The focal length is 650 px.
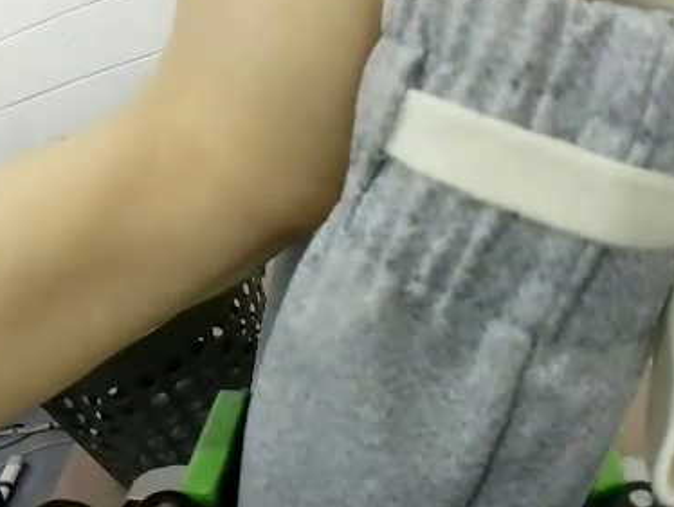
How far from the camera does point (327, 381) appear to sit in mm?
81

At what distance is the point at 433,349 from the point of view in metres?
0.07

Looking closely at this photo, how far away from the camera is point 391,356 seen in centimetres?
7.6

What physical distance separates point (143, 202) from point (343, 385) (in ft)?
0.25

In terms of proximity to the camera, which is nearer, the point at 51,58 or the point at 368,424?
the point at 368,424

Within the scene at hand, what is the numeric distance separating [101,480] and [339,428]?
0.59m

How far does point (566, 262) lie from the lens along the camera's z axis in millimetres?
70

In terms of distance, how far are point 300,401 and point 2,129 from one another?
1896mm

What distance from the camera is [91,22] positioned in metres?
1.53

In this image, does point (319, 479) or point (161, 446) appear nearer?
point (319, 479)

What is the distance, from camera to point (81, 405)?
1.466ft

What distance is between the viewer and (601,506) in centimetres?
9.8

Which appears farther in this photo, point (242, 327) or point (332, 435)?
point (242, 327)

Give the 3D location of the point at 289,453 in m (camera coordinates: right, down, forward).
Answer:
(-0.006, 0.028, 0.087)

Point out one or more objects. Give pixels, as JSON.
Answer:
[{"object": "white drawstring", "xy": [545, 183]}]

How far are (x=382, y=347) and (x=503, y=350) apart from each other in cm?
1.4

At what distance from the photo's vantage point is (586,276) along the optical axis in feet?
0.23

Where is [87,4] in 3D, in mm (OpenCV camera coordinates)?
(-640, -636, 1505)
